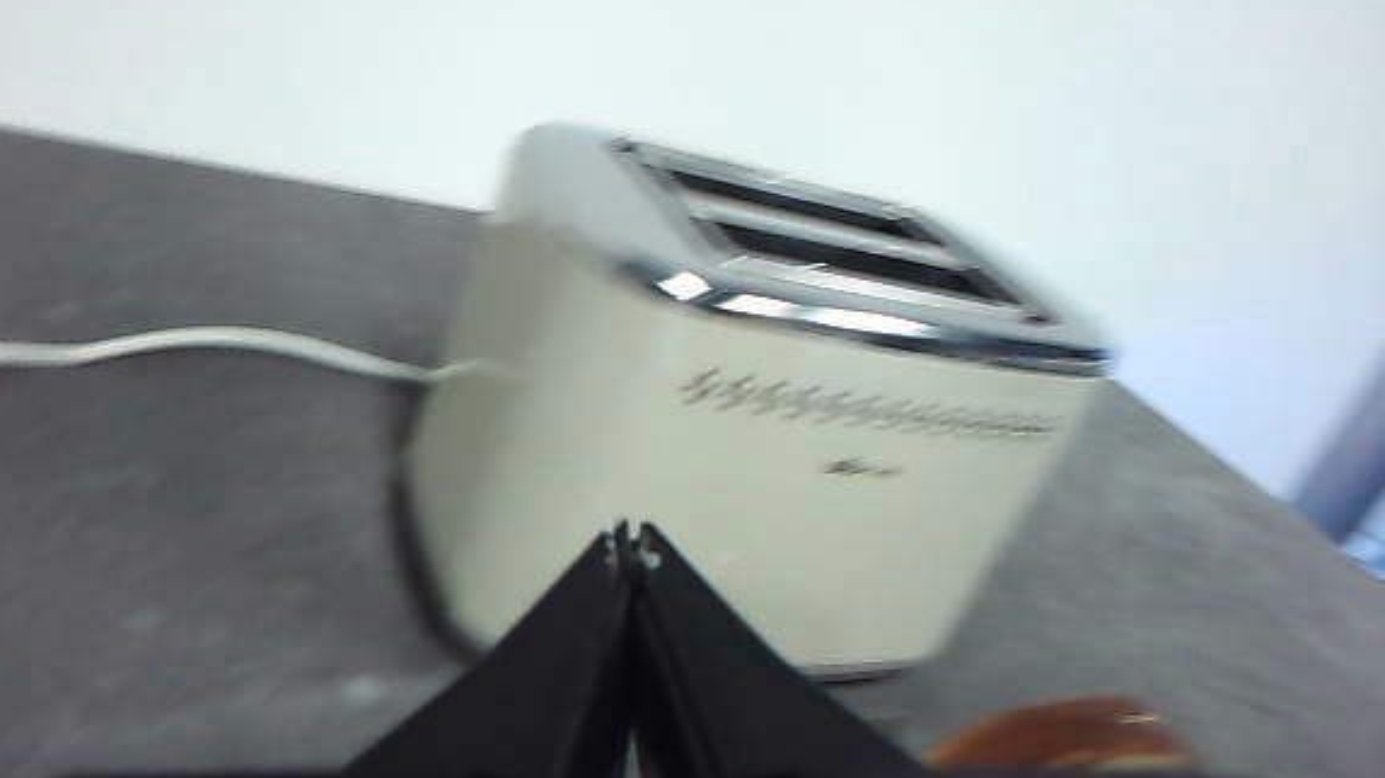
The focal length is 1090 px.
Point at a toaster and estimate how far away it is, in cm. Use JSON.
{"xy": [765, 363], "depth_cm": 35.6}
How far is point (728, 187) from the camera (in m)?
0.466
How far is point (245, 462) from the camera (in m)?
0.480
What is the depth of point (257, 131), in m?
0.770
